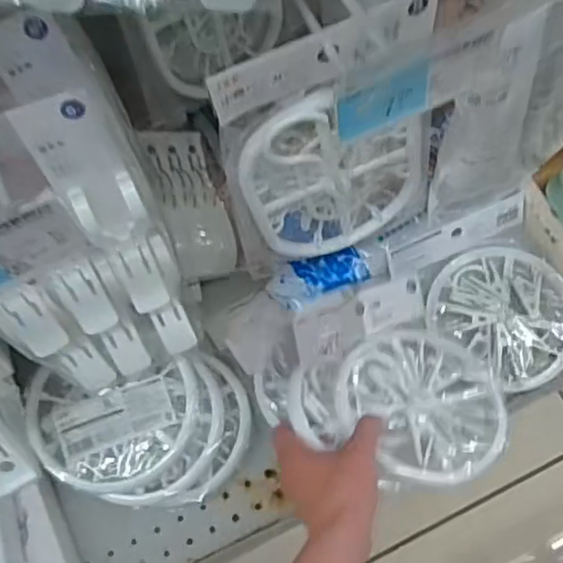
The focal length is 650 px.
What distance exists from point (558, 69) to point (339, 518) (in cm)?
35.9

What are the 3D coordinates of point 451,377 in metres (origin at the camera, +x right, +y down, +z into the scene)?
(0.176, 0.099, 0.650)

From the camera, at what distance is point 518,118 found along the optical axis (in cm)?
47.0

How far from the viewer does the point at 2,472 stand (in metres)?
0.454

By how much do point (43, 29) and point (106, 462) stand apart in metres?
0.388

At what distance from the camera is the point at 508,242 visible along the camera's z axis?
0.714m

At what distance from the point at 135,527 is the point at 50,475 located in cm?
9.8

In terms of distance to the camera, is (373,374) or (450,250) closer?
(373,374)

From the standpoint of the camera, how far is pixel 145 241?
0.462m

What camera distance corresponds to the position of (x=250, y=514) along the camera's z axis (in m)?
0.650

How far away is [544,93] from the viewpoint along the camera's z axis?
1.517 ft

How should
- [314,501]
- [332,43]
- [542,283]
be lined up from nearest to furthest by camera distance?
[332,43] < [314,501] < [542,283]

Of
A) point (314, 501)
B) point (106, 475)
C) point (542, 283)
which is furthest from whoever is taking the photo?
point (542, 283)

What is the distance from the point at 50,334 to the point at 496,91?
13.40 inches

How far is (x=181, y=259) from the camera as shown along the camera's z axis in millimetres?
686

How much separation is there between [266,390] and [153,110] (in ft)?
0.981

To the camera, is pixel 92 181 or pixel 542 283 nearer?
pixel 92 181

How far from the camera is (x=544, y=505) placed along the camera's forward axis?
2.501 feet

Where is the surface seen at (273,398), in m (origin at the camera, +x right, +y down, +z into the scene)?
(-0.008, 0.125, 0.679)

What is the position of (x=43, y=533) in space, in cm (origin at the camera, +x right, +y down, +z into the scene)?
(-23.2, 24.8, 64.0)

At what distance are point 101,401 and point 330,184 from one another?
0.309 m

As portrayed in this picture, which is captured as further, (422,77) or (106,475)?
(106,475)

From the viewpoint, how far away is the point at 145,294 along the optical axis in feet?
1.529
